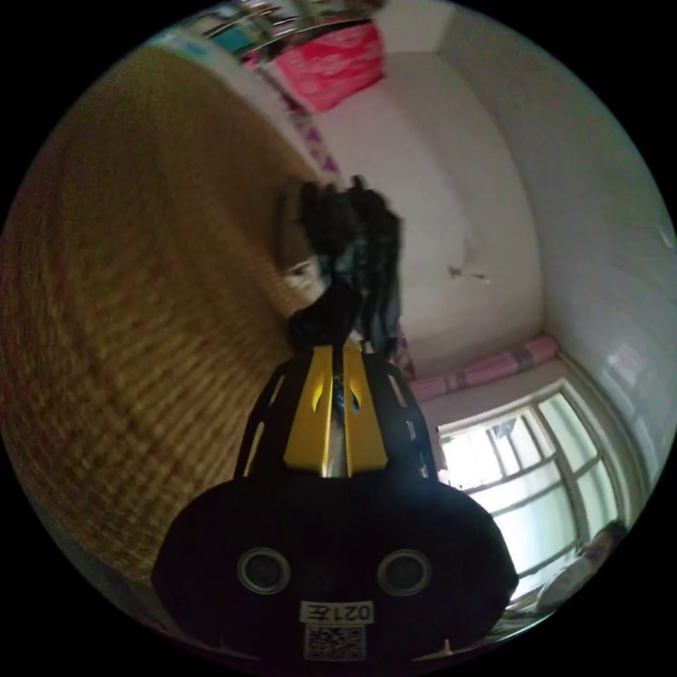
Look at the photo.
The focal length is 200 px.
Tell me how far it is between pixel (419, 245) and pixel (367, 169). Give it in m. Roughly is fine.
About 1.1 m.

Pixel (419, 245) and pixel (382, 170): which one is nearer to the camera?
Pixel (382, 170).

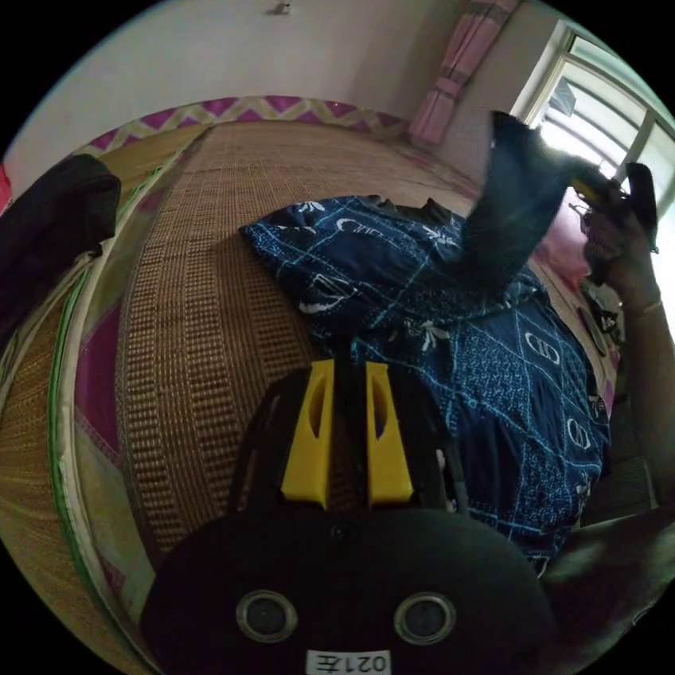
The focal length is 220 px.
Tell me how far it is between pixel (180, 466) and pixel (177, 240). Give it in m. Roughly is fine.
About 0.3 m.

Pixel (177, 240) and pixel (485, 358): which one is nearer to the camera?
Pixel (485, 358).

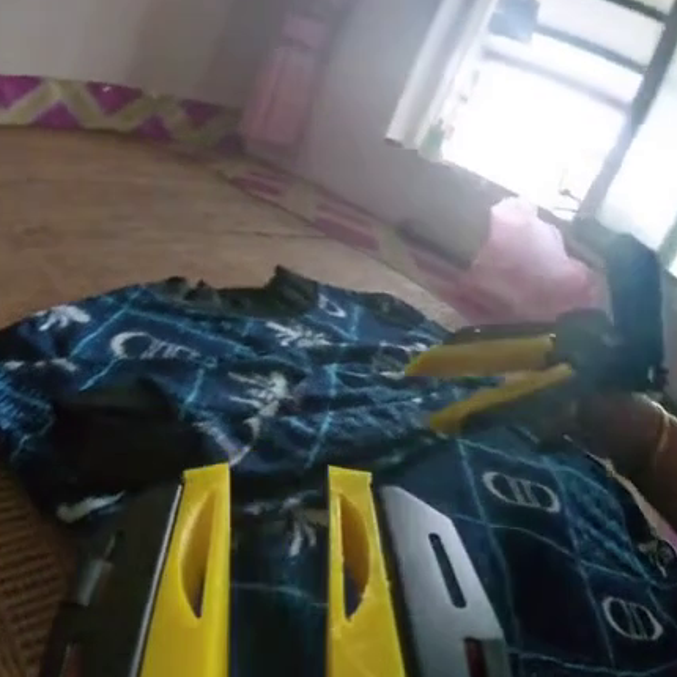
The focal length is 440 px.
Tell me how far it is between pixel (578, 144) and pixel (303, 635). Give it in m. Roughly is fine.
About 2.0 m.

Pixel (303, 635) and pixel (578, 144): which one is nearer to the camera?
Pixel (303, 635).

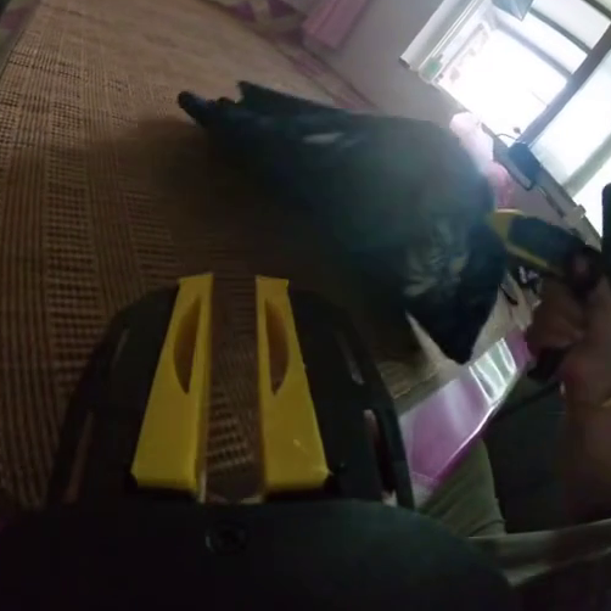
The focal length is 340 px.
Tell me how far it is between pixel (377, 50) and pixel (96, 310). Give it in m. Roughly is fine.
About 2.4 m.

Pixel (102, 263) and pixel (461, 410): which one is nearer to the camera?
Pixel (102, 263).

